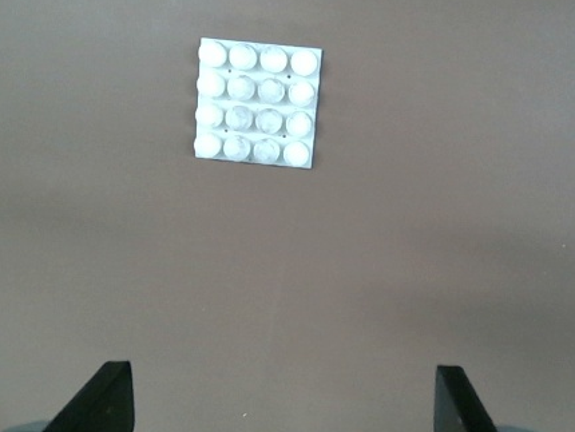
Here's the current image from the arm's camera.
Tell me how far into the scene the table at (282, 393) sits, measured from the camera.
63.1 centimetres
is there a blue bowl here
no
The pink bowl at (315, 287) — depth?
I can't spot any pink bowl.
